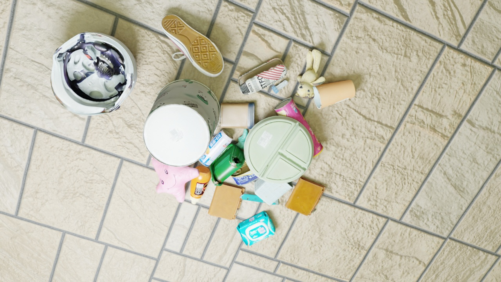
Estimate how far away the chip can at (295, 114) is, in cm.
120.6
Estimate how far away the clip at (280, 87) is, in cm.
118.2
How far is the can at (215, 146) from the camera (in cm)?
122.6
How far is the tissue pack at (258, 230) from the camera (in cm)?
134.5
